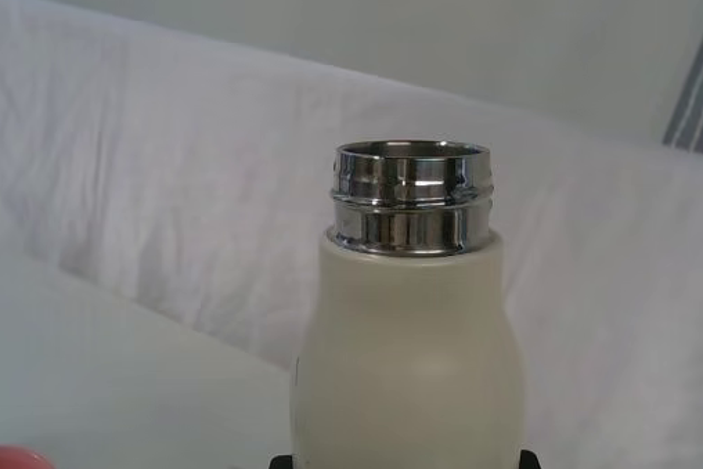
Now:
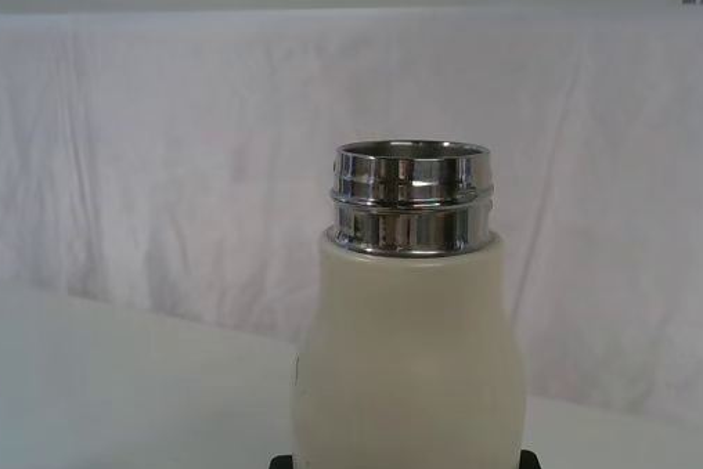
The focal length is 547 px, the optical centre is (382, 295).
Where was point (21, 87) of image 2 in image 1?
[60, 72]
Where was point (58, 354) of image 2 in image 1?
[45, 327]
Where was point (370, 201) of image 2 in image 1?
moved
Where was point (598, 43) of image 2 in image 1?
[579, 155]
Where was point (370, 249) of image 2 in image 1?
moved
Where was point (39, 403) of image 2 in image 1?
[22, 370]
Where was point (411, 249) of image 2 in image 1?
moved
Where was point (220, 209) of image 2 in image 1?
[222, 222]
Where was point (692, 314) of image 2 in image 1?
[619, 402]
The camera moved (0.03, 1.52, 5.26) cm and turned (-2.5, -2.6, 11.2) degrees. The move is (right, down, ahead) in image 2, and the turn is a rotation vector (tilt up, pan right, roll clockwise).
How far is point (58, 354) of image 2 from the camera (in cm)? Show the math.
Same point in image 1: (45, 327)
Lens distortion: small
With the camera's turn undone = (45, 327) rotated by (2.5, 2.6, -11.2) degrees = (89, 363)
Disparity in x = 89 − 58 = 31 px
Pixels from centre = 89 − 382 = -293 px
Depth = (focal length × move right − pixels from centre × move ahead) ÷ disparity = (547 × 0.03 − (-293) × 5.26) ÷ 31 = (16.41 − (-1541.18)) ÷ 31 = 1557.59 ÷ 31 = 50.2 cm
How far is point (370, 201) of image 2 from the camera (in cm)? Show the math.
Same point in image 1: it moved, so can't triangulate
Estimated depth ≈ 12.5 cm
